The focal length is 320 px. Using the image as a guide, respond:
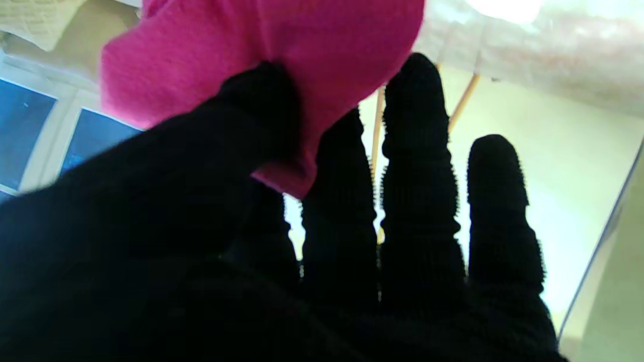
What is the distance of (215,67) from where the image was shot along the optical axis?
0.372ft

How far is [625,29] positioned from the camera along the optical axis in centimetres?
19.9

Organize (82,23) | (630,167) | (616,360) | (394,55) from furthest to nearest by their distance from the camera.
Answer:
(82,23), (630,167), (616,360), (394,55)

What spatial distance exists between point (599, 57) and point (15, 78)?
1.046m

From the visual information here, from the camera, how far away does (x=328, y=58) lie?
9.3 cm

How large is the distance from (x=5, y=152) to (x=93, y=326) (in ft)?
3.045

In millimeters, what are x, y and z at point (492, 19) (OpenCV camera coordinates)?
(141, -134, 254)

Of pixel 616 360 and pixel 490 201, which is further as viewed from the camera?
pixel 616 360

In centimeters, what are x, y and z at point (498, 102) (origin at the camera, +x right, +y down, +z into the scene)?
(26.9, -12.0, 47.2)

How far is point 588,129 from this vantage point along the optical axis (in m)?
0.415

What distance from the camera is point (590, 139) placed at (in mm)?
421

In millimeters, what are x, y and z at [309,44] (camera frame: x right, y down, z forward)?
(-3, -41, 94)

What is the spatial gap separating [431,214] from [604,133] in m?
0.462

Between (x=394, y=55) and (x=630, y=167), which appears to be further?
(x=630, y=167)

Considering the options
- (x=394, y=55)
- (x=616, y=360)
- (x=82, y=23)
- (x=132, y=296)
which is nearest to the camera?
(x=132, y=296)

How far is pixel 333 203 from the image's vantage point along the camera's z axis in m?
0.109

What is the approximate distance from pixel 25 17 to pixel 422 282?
1.042 m

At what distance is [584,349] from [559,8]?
233 mm

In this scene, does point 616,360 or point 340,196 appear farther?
point 616,360

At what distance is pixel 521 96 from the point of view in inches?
17.72

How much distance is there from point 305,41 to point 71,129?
792 millimetres

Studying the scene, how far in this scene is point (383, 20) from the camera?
86mm

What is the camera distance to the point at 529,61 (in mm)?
302
